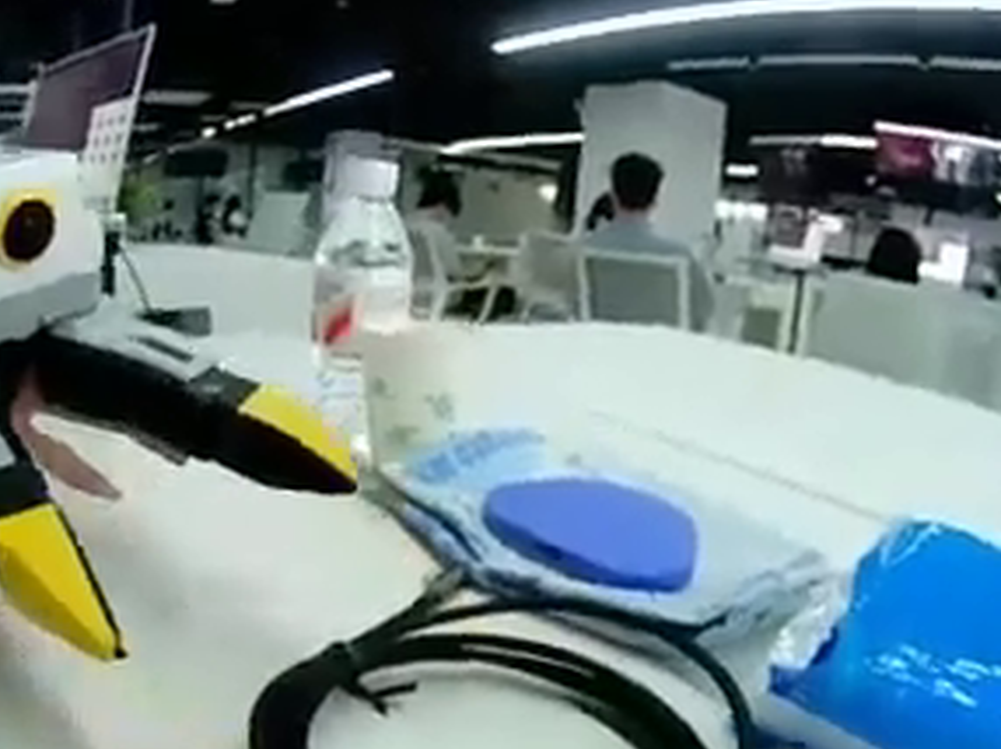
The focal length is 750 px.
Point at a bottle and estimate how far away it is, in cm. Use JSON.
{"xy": [362, 260], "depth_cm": 43.1}
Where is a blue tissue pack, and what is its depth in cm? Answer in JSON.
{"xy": [978, 677], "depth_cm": 16.0}
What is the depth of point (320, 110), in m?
5.295
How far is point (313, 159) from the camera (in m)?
5.429
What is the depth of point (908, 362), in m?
1.403
